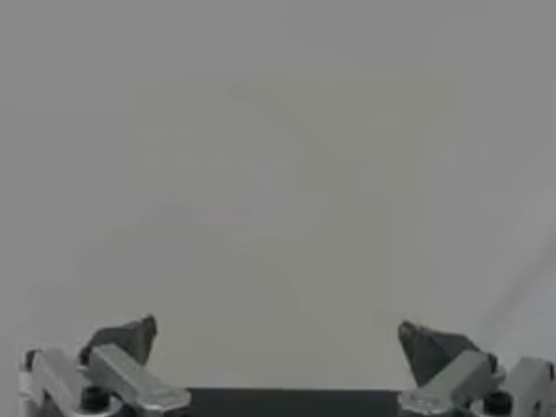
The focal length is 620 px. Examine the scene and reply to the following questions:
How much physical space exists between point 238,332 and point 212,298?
0.034 metres

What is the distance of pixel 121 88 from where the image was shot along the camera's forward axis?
0.433 meters

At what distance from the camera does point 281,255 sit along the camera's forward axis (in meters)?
0.470

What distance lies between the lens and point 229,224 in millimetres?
463

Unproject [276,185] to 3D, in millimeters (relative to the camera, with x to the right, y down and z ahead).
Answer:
(-2, -17, 456)

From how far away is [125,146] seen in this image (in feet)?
1.461

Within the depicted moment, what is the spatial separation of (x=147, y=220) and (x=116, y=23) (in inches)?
5.70

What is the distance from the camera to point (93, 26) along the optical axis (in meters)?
0.420

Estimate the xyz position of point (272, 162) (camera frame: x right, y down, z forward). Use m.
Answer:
(-0.005, -0.034, 0.452)

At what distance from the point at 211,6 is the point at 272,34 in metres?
0.047

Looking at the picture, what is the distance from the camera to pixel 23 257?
0.466m

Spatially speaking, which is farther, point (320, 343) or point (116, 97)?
point (320, 343)

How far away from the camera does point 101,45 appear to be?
42.4 cm

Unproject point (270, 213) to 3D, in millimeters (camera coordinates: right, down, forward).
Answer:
(-6, 3, 461)

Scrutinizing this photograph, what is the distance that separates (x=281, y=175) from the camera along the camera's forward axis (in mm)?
455

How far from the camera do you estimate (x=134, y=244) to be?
0.466m

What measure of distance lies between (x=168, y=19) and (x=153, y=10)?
1.2cm

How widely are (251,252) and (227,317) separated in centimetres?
5.6
